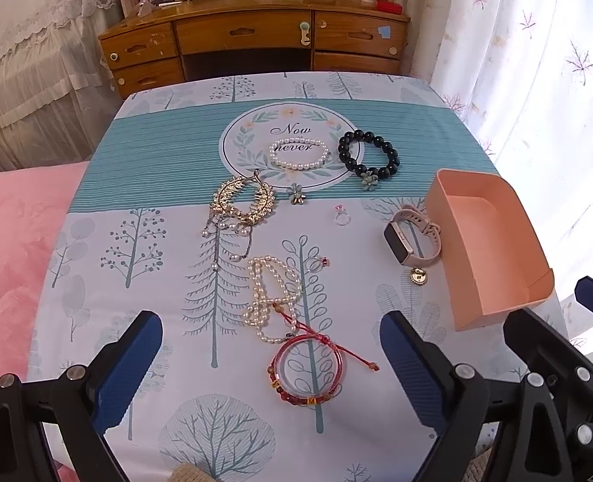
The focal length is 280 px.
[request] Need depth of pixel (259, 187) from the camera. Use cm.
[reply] approx. 33.2 cm
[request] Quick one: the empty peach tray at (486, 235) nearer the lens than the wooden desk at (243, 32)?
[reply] yes
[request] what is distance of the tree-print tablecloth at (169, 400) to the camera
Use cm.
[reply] approx. 20.4 cm
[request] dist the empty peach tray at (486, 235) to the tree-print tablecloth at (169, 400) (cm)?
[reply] approx. 39.8 cm
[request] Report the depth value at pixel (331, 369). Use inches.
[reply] approx. 9.0 in
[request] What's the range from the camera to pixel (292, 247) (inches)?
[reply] approx. 11.5 in
